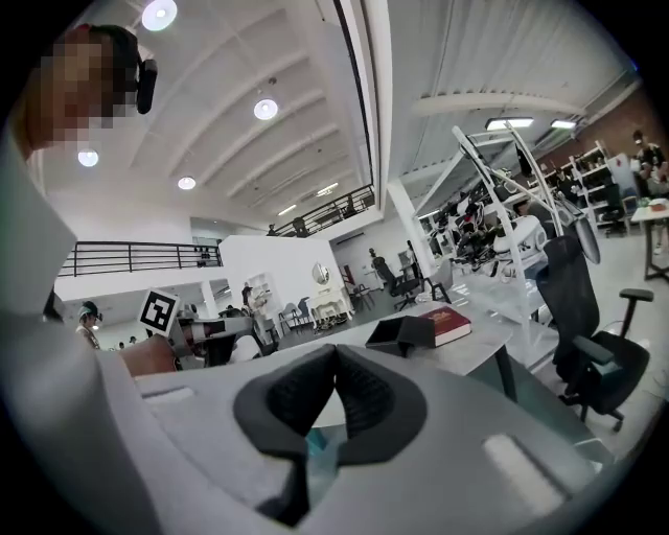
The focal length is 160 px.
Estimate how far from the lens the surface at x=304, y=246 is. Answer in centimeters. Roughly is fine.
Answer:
around 435cm
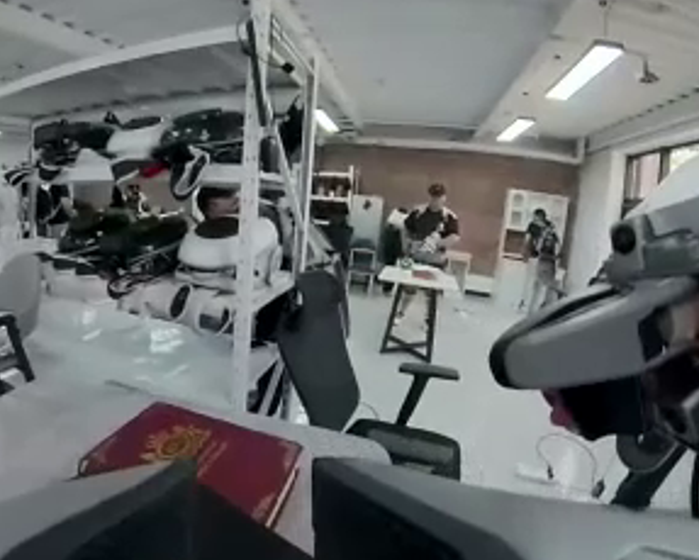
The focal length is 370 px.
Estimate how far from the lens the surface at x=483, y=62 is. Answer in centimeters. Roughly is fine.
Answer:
around 333cm
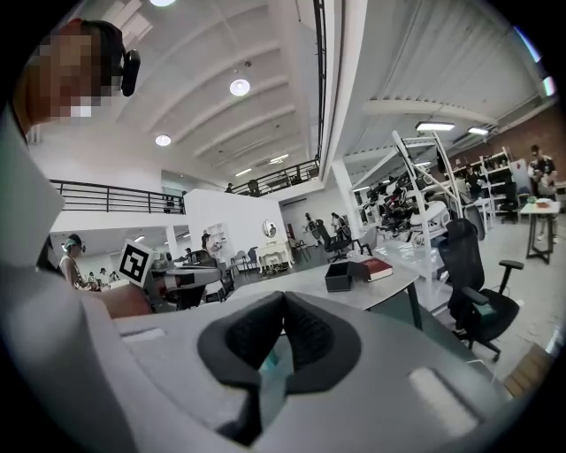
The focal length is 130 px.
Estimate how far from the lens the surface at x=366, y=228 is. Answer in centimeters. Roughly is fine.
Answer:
around 268cm
